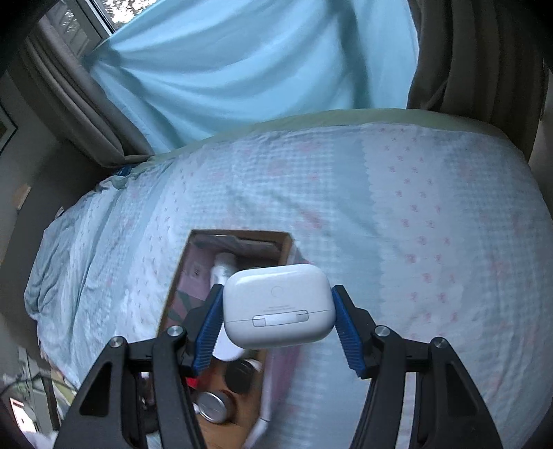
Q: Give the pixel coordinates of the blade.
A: Not visible.
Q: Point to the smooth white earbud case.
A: (278, 306)
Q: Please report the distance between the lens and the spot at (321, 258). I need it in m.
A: 0.330
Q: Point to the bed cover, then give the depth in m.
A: (415, 225), 0.296 m
